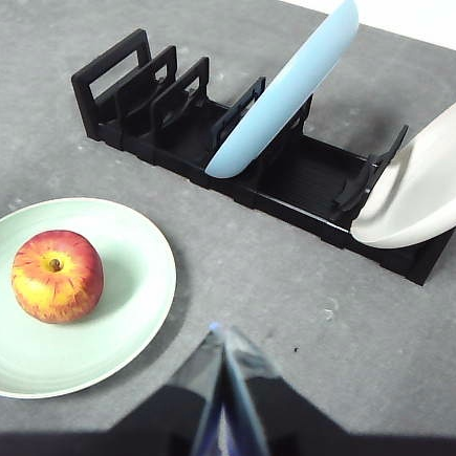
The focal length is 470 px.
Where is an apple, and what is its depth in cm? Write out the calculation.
Position in the image: (56, 272)
Edges: (58, 230), (58, 322)
Apparent size = 322 - 230 = 92 px
Real size ≈ 7.4 cm
Depth = focal length · real size / apparent size = 470 · 7.4 / 92 = 37.8 cm
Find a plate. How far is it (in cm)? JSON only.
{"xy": [14, 355], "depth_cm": 38.2}
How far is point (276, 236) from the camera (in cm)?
46.5
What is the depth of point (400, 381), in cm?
37.7
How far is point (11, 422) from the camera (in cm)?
35.7
